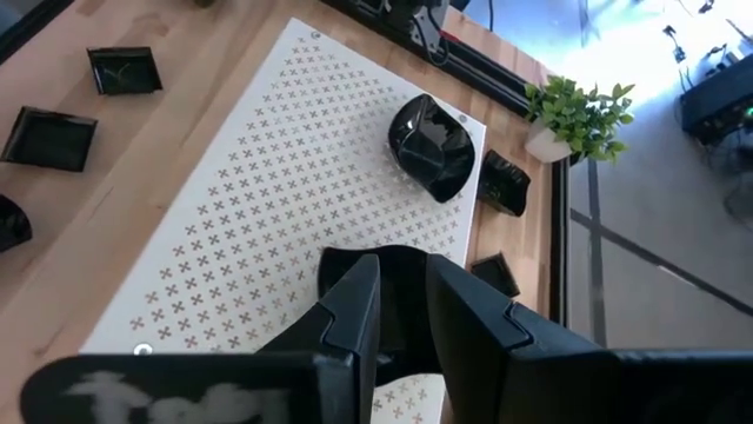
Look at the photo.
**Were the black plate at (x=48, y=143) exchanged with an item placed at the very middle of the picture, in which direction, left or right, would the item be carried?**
left

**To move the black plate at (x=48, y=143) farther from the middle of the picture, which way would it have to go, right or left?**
left

